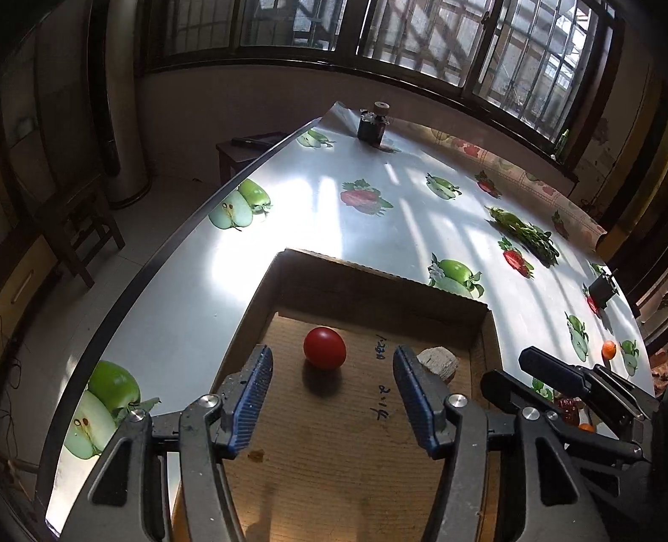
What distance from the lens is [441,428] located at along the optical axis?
0.209ft

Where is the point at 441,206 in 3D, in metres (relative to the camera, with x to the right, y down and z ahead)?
(0.176, -0.107, 0.396)

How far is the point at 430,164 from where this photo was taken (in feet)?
1.701

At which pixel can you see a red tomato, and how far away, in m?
(325, 347), 0.177 m

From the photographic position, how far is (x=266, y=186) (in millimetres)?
318

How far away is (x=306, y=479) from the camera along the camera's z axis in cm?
13.2

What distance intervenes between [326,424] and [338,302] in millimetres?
107

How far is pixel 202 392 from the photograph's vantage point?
0.521 ft

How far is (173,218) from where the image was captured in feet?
4.320

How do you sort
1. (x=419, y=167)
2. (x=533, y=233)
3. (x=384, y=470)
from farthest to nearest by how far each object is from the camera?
1. (x=419, y=167)
2. (x=533, y=233)
3. (x=384, y=470)

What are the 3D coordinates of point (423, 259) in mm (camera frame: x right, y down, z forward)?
(107, -14, 300)

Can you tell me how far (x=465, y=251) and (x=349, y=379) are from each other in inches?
9.79

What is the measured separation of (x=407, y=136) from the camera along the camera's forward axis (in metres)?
0.559

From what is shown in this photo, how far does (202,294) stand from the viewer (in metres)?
0.208

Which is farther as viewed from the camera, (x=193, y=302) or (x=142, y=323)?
(x=193, y=302)

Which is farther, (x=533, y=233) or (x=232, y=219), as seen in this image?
(x=533, y=233)

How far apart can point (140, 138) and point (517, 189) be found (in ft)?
6.898

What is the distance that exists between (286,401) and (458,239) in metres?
0.311
